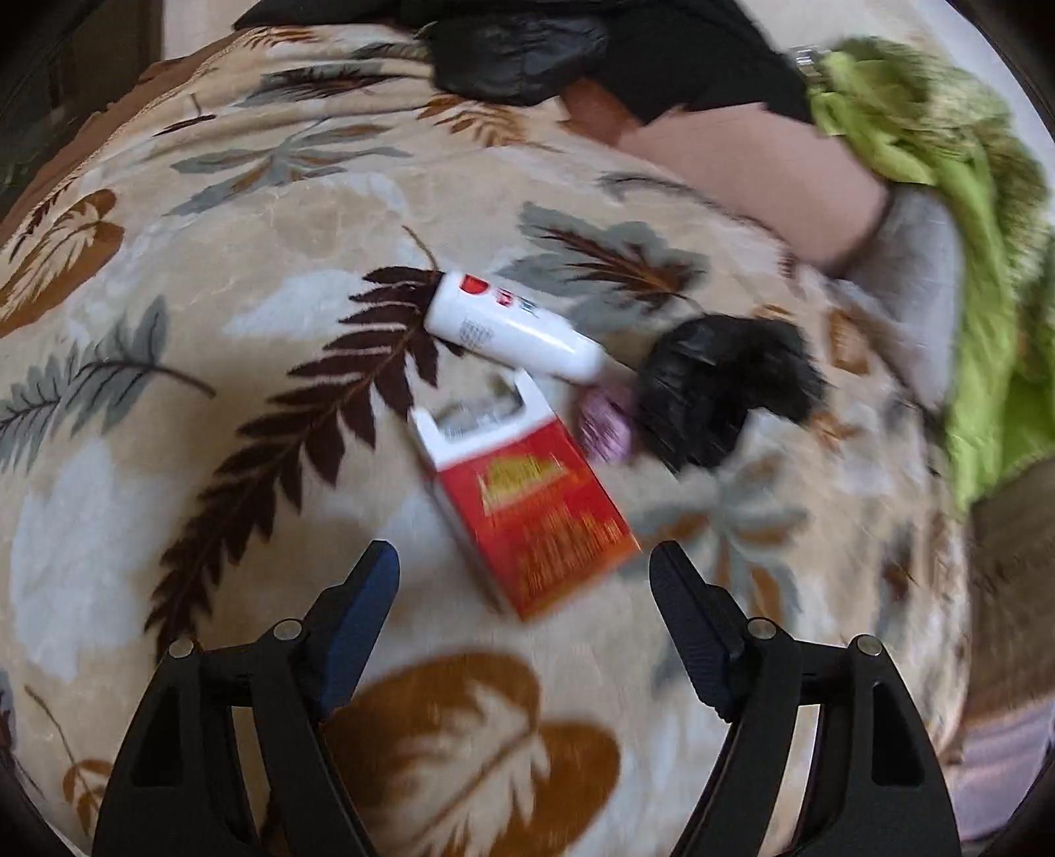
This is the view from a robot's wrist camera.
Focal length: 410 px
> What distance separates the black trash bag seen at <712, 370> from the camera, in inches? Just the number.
5.6
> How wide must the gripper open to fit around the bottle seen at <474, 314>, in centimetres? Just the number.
2.9
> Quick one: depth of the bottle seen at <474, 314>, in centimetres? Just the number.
15.7
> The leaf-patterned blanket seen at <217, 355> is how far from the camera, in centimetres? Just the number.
13.2
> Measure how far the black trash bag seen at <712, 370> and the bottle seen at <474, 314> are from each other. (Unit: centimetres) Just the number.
9.7
